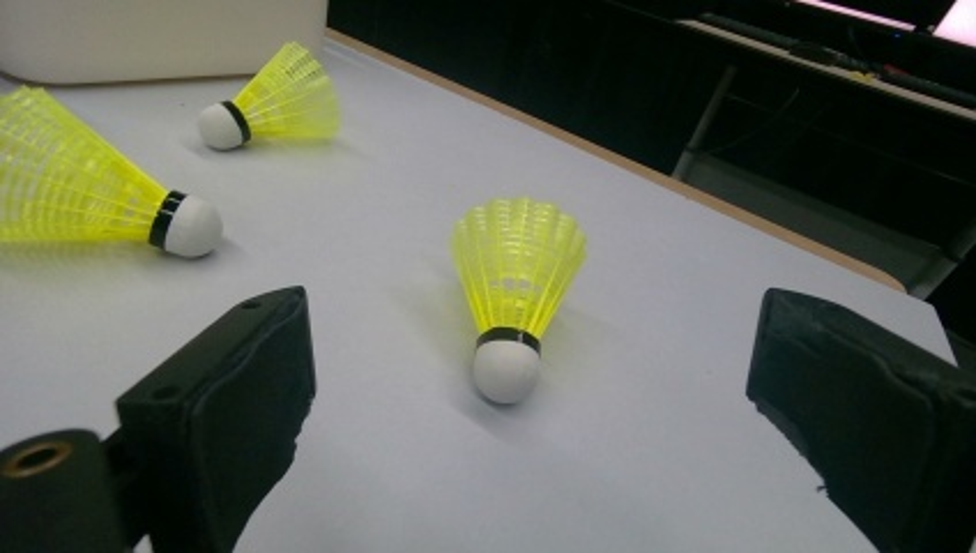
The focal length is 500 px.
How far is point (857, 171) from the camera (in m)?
1.506
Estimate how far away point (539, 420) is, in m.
0.198
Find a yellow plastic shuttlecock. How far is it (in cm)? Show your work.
Location: (516, 238)
Opposite edges: (474, 358), (535, 201)
Size in the image = sqrt((535 - 474)^2 + (358 - 201)^2) = 168 px
Actual size ≈ 7.1 cm
Distance from the camera = focal length * actual size / size in the image = 500 * 7.1 / 168 = 21.1 cm
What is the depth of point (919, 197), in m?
1.436
